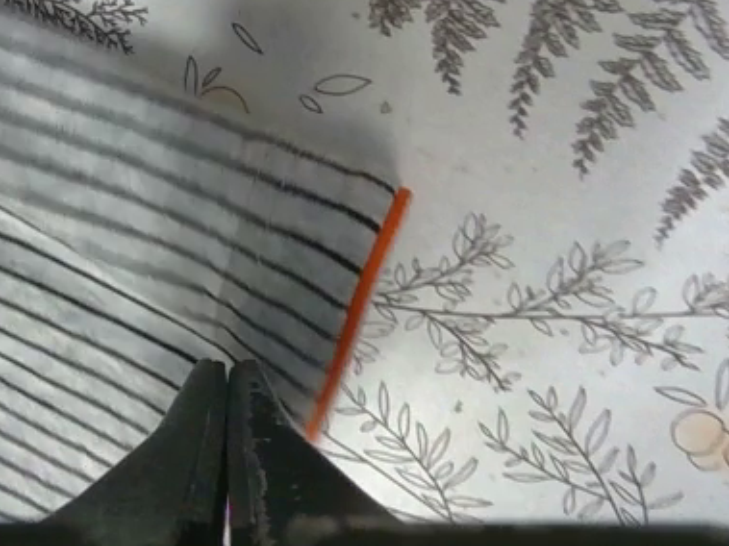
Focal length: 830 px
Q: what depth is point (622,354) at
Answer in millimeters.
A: About 159 millimeters.
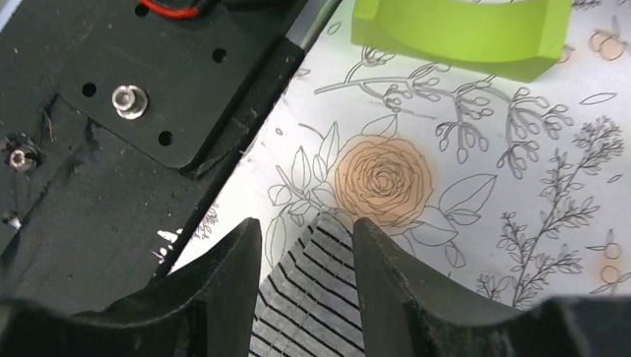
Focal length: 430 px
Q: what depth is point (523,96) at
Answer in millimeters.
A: About 173 millimeters.
